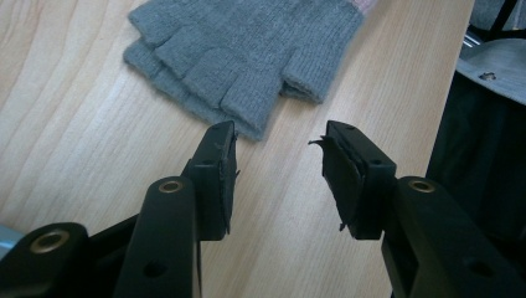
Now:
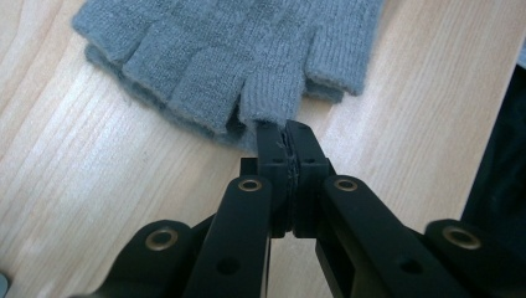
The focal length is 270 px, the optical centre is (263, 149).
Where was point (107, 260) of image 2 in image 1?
hidden
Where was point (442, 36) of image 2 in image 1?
[397, 56]
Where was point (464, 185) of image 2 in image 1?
[421, 170]
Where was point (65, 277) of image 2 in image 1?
hidden
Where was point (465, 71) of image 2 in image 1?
[416, 82]
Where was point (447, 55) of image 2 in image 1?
[402, 70]
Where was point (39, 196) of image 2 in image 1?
[82, 184]
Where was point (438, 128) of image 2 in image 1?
[398, 126]
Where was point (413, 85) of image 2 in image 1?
[378, 93]
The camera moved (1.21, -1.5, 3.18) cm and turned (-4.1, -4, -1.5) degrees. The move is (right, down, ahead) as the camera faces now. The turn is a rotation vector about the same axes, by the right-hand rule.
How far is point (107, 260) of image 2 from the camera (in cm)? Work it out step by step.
Match in image 1: hidden, so can't triangulate
Depth ≈ 11.6 cm
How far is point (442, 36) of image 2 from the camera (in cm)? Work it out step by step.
Match in image 1: (397, 56)
Lens distortion: small
With the camera's turn undone = (397, 56) rotated by (4.1, 4, 1.5) degrees = (428, 34)
Disparity in x = 428 - 442 = -14 px
Pixels from centre = 428 - 263 = 165 px
Depth = (focal length * move right - pixels from centre * move ahead) / disparity = (270 * 1.21 - 165 * 3.18) / (-14) = (326.7 - 524.7) / (-14) = -198 / (-14) = 14.1 cm
